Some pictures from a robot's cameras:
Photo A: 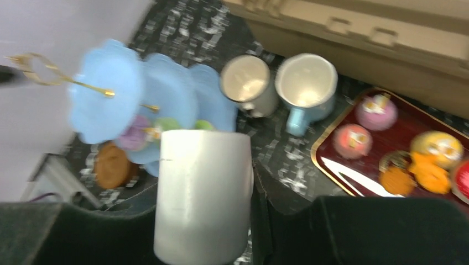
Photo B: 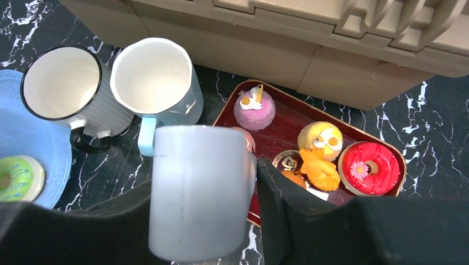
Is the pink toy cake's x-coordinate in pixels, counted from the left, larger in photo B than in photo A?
no
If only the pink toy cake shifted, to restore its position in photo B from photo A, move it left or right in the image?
left
